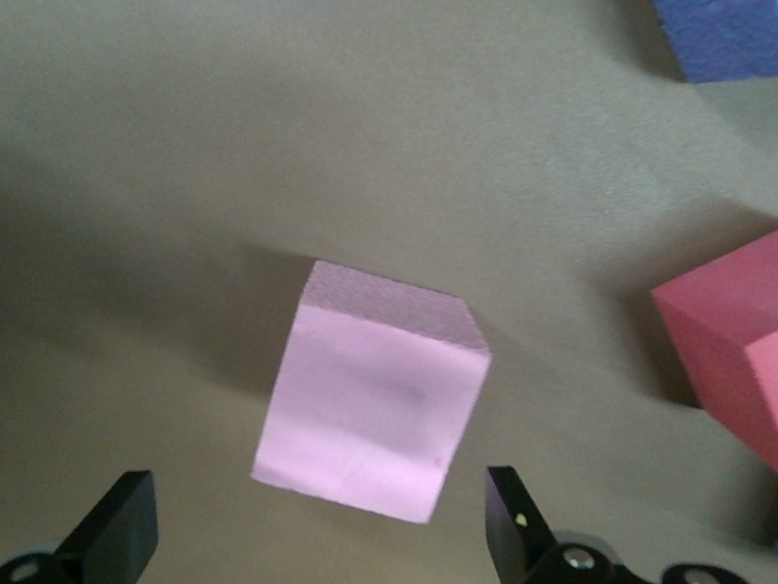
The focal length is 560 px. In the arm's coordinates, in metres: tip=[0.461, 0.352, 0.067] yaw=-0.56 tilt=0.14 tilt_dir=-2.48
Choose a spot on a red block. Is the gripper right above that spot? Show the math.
Red block: pixel (749, 355)
Going straight down, the gripper lands at: (325, 455)
Error right in the picture ~ 0.128 m
Error up in the picture ~ 0.032 m
Picture right, in the arm's axes = (cos(yaw), sin(yaw)) = (cos(-0.56), sin(-0.56)) = (0.847, -0.531)
Picture up, in the arm's axes = (-sin(yaw), cos(yaw)) = (0.531, 0.847)
Move = error right * picture right + error up * picture up = 0.128 * (0.847, -0.531) + 0.032 * (0.531, 0.847) = (0.125, -0.041) m
New position = tip + move = (0.461, 0.352) + (0.125, -0.041) = (0.586, 0.311) m
Distance to move = sqrt(0.125**2 + (-0.041)**2) = 0.132 m
Lined up (within 0.02 m)? 0.132 >= 0.02, so no
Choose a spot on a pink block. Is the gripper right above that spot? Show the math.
Pink block: pixel (373, 410)
Going straight down, the gripper lands at: (325, 455)
Error right in the picture ~ 0.015 m
Error up in the picture ~ 0.015 m
Picture right, in the arm's axes = (cos(yaw), sin(yaw)) = (cos(-0.56), sin(-0.56)) = (0.847, -0.531)
Picture up, in the arm's axes = (-sin(yaw), cos(yaw)) = (0.531, 0.847)
Move = error right * picture right + error up * picture up = 0.015 * (0.847, -0.531) + 0.015 * (0.531, 0.847) = (0.021, 0.005) m
New position = tip + move = (0.461, 0.352) + (0.021, 0.005) = (0.482, 0.357) m
Distance to move = sqrt(0.021**2 + 0.005**2) = 0.022 m
Lined up (within 0.02 m)? 0.022 >= 0.02, so no
